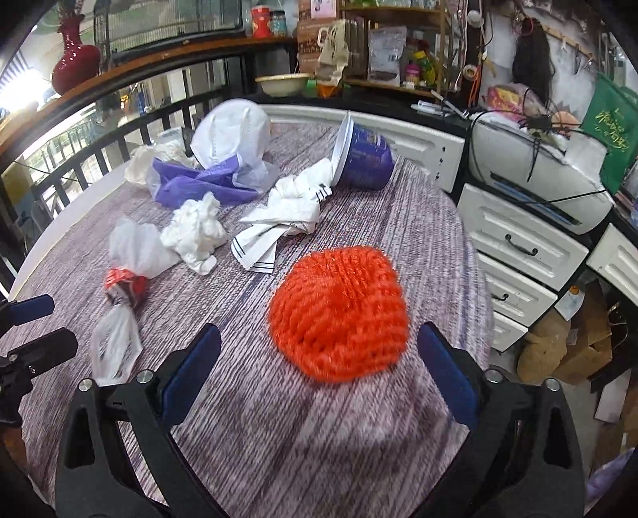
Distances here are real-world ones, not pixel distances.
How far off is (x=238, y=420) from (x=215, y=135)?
304mm

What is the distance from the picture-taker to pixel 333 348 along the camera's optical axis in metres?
0.115

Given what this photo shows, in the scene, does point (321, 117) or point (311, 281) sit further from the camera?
point (321, 117)

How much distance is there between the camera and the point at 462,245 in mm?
214

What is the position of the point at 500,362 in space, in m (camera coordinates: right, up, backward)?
(0.735, -0.425, -0.739)

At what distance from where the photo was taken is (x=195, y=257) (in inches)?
7.43

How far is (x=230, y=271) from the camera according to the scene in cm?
20.0

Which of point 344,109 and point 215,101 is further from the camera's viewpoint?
point 215,101

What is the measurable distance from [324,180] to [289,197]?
0.037 m

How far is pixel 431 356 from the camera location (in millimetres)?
95

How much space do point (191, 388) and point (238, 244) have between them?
5.54 inches

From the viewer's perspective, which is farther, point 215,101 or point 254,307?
point 215,101

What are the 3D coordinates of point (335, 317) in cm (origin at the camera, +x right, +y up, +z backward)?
(0.7, -2.8, -11.4)

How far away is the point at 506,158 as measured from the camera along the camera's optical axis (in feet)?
1.281

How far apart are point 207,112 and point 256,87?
13.73 inches

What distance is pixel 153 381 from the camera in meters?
0.062

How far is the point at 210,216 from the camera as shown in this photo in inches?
7.56
